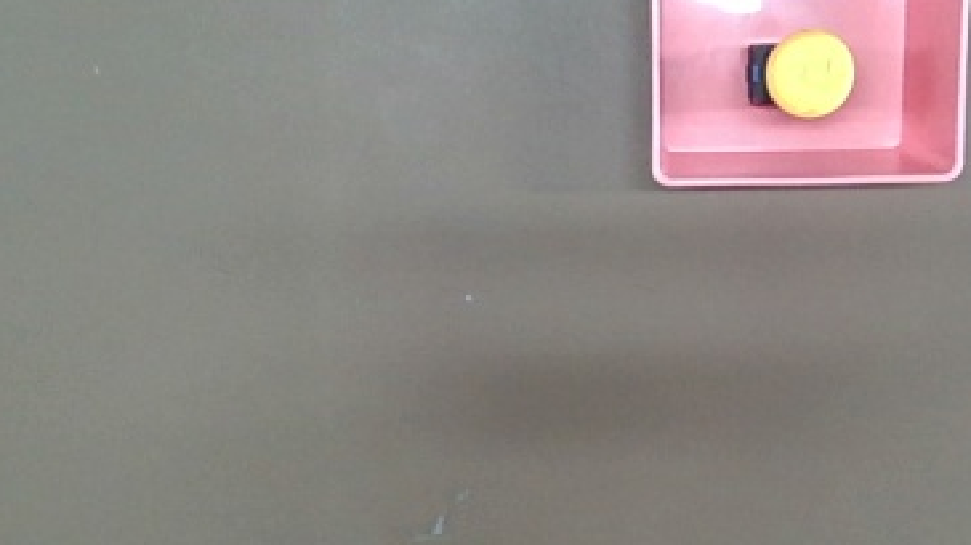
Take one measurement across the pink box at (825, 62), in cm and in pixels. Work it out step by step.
Real size: about 15.3 cm
Opposite edges: (653, 62), (964, 62)
Apparent size = 964 - 653 = 311 px
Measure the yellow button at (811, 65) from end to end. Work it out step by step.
Real size: about 3.9 cm
Opposite edges: (811, 30), (811, 118)
Apparent size = 118 - 30 = 88 px
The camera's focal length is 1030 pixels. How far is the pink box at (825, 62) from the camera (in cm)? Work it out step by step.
Distance from the camera = focal length * real size / apparent size = 1030 * 15.3 / 311 = 50.7 cm
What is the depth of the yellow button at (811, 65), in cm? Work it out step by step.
Distance from the camera = focal length * real size / apparent size = 1030 * 3.9 / 88 = 45.6 cm
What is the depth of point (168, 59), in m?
0.542
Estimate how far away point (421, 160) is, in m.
0.550
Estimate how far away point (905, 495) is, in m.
0.581
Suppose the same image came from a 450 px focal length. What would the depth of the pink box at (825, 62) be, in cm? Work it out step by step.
Distance from the camera = focal length * real size / apparent size = 450 * 15.3 / 311 = 22.1 cm
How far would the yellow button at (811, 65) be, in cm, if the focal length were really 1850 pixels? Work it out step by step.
Distance from the camera = focal length * real size / apparent size = 1850 * 3.9 / 88 = 82.0 cm
